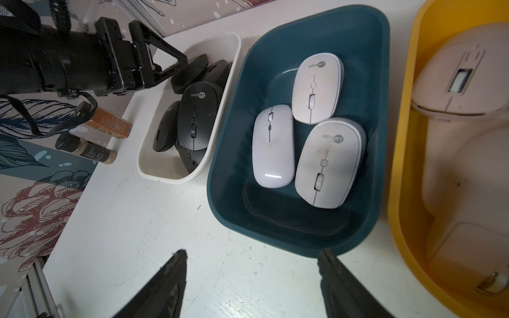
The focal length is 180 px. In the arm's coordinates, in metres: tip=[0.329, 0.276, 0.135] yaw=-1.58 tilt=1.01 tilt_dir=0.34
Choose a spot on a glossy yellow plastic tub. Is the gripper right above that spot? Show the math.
Glossy yellow plastic tub: pixel (444, 18)
Where the gripper would land: (307, 256)
Error right in the picture ≈ 0.161 m
Error up in the picture ≈ 0.185 m
Picture right, in the arm's axes = (cos(yaw), sin(yaw)) = (cos(-1.58), sin(-1.58)) = (-0.009, -1.000)
Picture up, in the arm's axes = (-sin(yaw), cos(yaw)) = (1.000, -0.009)
Move = error right · picture right + error up · picture up = 0.161 · (-0.009, -1.000) + 0.185 · (1.000, -0.009) = (0.184, -0.163) m
Target = tip + move = (0.329, 0.276) + (0.184, -0.163) = (0.513, 0.113) m
Distance to move = √(0.184² + (-0.163)²) = 0.246 m
Lined up (within 0.02 m)? 0.246 ≥ 0.02, so no
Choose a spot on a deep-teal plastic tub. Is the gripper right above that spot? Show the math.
Deep-teal plastic tub: pixel (269, 214)
Where the gripper would land: (307, 256)
Error right in the picture ≈ -0.039 m
Error up in the picture ≈ 0.043 m
Picture right, in the arm's axes = (cos(yaw), sin(yaw)) = (cos(-1.58), sin(-1.58)) = (-0.009, -1.000)
Picture up, in the arm's axes = (-sin(yaw), cos(yaw)) = (1.000, -0.009)
Move = error right · picture right + error up · picture up = -0.039 · (-0.009, -1.000) + 0.043 · (1.000, -0.009) = (0.043, 0.039) m
Target = tip + move = (0.329, 0.276) + (0.043, 0.039) = (0.372, 0.315) m
Distance to move = √(0.043² + 0.039²) = 0.058 m
Lined up (within 0.02 m)? 0.058 ≥ 0.02, so no
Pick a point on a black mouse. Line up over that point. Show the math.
Black mouse: pixel (202, 95)
Where the gripper would land: (307, 256)
Error right in the picture ≈ -0.099 m
Error up in the picture ≈ 0.182 m
Picture right, in the arm's axes = (cos(yaw), sin(yaw)) = (cos(-1.58), sin(-1.58)) = (-0.009, -1.000)
Picture up, in the arm's axes = (-sin(yaw), cos(yaw)) = (1.000, -0.009)
Move = error right · picture right + error up · picture up = -0.099 · (-0.009, -1.000) + 0.182 · (1.000, -0.009) = (0.183, 0.097) m
Target = tip + move = (0.329, 0.276) + (0.183, 0.097) = (0.512, 0.373) m
Distance to move = √(0.183² + 0.097²) = 0.207 m
Lined up to begin with (within 0.02 m)? 0.207 ≥ 0.02, so no
